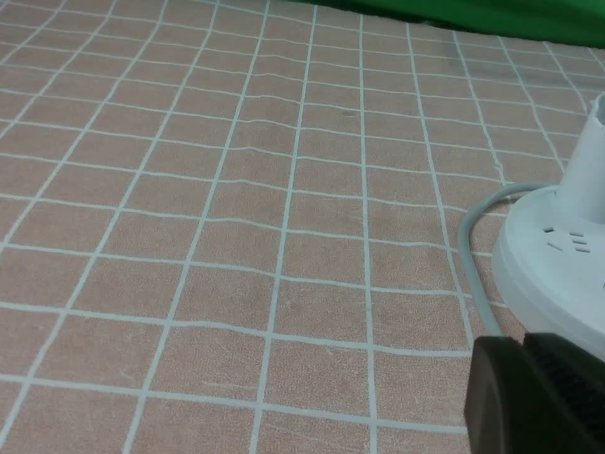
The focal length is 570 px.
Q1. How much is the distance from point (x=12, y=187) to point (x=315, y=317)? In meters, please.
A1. I'd say 0.220 m.

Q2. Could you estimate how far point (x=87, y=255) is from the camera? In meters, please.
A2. Around 0.324 m.

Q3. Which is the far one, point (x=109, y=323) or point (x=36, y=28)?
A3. Point (x=36, y=28), by depth.

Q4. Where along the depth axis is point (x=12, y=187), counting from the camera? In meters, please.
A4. Point (x=12, y=187) sits about 0.370 m away.

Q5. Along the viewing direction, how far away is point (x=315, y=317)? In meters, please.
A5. That's 0.296 m.

